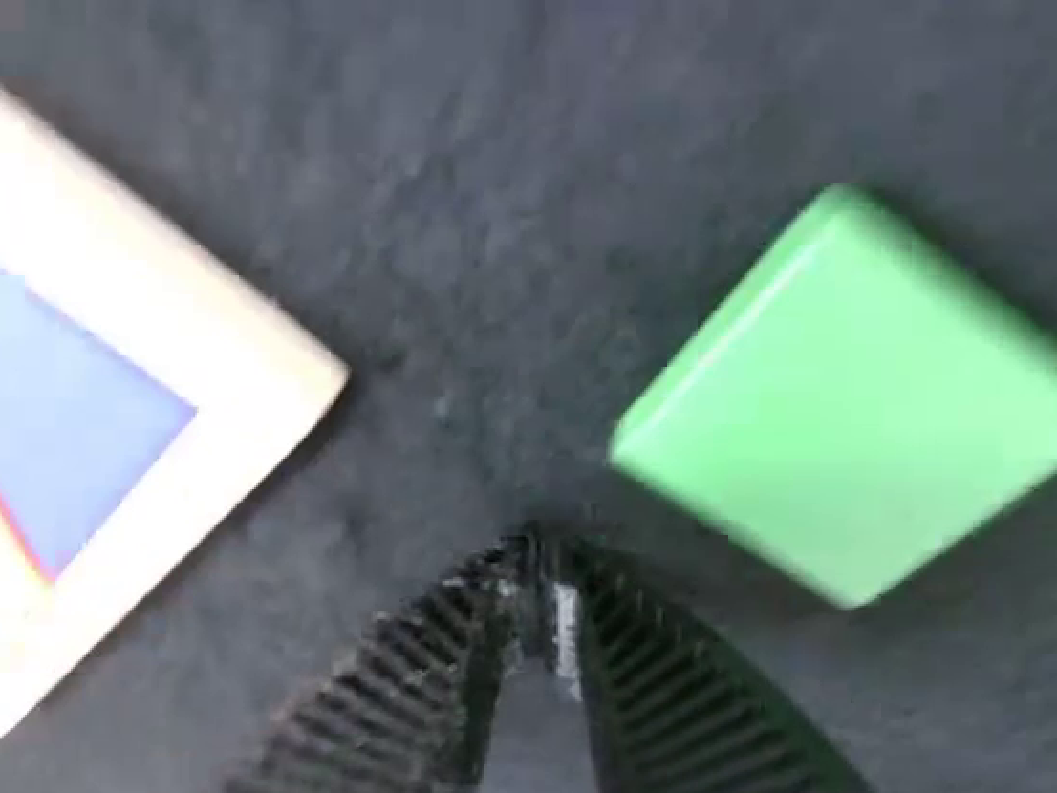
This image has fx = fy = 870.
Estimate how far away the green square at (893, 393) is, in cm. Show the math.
Actual size ≈ 3.9 cm
Endpoints: (766, 558), (978, 285)
Apparent size = √((978 − 766)² + (558 − 285)²) = 346 px
Distance = focal length × actual size ÷ apparent size = 870 × 3.9 ÷ 346 = 9.8 cm
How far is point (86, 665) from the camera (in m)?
0.16
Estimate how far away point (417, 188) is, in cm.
9.5
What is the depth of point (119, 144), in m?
0.10
